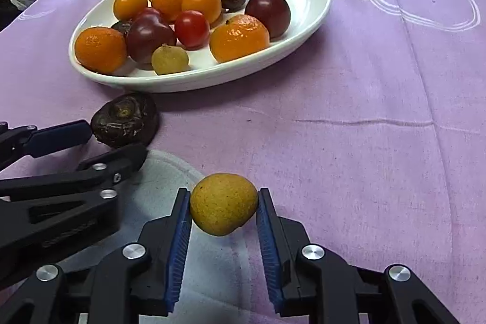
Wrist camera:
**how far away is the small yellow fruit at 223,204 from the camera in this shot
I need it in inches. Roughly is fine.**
The small yellow fruit at 223,204 appears at a camera distance of 4 inches.

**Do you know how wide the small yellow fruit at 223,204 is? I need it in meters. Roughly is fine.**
The small yellow fruit at 223,204 measures 0.03 meters across.

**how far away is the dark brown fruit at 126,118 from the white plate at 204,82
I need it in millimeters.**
A straight line from the white plate at 204,82 to the dark brown fruit at 126,118 would be 56 millimeters long.

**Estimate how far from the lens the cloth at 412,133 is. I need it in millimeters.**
The cloth at 412,133 has a depth from the camera of 160 millimeters.

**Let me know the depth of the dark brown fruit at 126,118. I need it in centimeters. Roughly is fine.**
From where the picture was taken, the dark brown fruit at 126,118 is about 18 centimeters away.

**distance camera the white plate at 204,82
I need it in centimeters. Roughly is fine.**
In this image, the depth of the white plate at 204,82 is roughly 18 centimeters.

